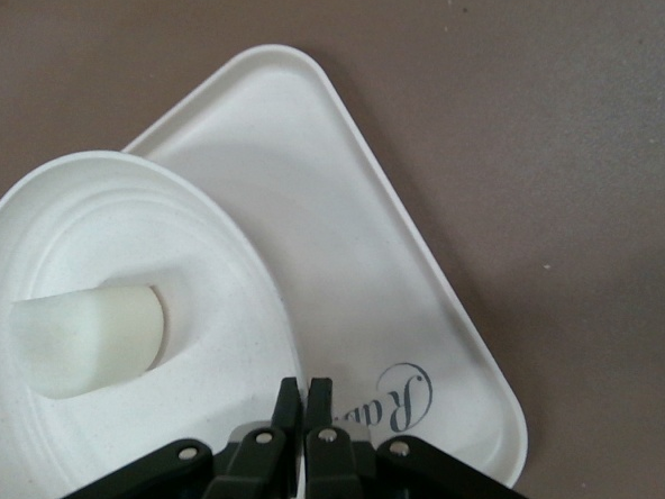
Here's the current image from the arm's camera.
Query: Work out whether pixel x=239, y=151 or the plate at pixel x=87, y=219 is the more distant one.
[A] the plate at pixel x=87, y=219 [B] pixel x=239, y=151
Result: [B]
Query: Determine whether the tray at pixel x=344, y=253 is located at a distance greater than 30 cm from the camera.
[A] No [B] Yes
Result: [A]
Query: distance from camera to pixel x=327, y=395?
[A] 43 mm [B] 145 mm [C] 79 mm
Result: [B]
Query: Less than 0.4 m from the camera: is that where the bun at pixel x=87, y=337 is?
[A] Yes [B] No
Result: [A]
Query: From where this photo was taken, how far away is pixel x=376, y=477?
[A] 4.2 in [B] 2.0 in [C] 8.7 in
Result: [A]
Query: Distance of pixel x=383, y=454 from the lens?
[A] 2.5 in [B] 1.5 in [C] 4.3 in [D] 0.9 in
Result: [C]
